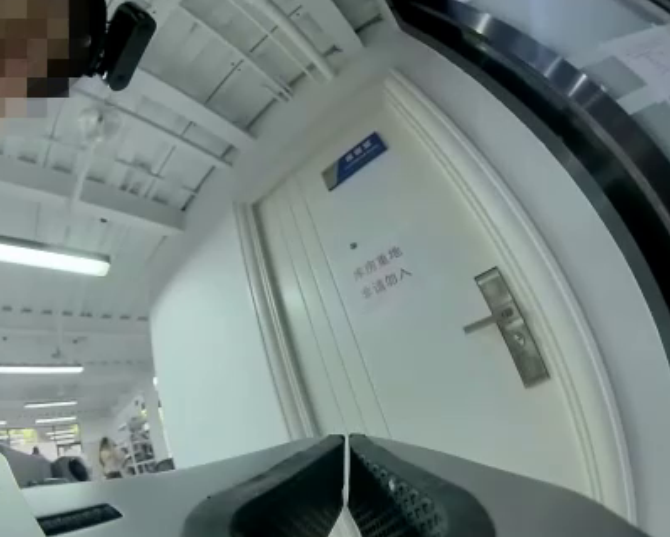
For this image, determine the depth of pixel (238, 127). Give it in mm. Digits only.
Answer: 1454
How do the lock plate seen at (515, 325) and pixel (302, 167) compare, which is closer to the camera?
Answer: lock plate seen at (515, 325)
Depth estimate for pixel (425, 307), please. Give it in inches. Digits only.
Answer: 29
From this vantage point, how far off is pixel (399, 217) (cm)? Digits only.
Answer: 86
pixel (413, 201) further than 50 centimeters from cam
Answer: yes
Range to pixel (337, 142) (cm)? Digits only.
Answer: 112
